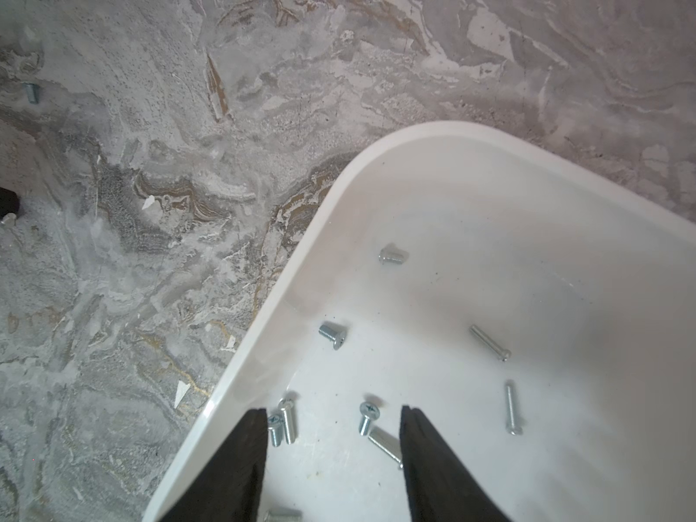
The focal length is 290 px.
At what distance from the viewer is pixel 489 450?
166 millimetres

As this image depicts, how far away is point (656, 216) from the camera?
0.103 meters

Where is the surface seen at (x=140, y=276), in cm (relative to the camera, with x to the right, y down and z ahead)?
(-15.8, 1.1, 21.6)

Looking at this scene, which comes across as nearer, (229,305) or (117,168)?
(229,305)

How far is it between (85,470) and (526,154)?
33.8 centimetres

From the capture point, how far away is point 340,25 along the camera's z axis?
7.93 inches

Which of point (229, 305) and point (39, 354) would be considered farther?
point (39, 354)

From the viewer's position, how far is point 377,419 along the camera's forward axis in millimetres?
176

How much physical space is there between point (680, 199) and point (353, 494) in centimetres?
23.6

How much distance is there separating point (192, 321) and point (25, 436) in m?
0.174

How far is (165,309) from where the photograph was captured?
210 mm

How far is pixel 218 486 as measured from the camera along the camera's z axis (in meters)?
0.062

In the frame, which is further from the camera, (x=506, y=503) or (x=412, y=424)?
(x=506, y=503)

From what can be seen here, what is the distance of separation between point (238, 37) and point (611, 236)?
258 millimetres

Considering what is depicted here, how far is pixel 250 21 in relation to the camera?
0.704ft

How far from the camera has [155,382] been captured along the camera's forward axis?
208 mm

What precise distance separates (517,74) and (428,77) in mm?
52

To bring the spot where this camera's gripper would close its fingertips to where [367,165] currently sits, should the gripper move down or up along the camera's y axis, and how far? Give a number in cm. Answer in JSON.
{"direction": "up", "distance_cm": 8.7}

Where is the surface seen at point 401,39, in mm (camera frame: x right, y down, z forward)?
(35, -137, 193)

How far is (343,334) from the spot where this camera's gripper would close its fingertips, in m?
0.086

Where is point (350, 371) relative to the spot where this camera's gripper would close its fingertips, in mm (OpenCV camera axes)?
(4, 14, 85)

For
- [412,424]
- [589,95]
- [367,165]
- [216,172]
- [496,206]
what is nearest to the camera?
[412,424]

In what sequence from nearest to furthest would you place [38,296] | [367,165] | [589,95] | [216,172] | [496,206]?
[367,165] < [496,206] < [589,95] < [216,172] < [38,296]

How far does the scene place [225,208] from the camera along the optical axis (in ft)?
0.679

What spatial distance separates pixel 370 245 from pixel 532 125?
115 mm

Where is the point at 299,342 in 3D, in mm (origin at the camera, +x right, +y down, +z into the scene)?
(-31, 47, 180)

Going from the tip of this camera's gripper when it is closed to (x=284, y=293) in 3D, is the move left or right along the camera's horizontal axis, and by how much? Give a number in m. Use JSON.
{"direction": "left", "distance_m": 0.024}
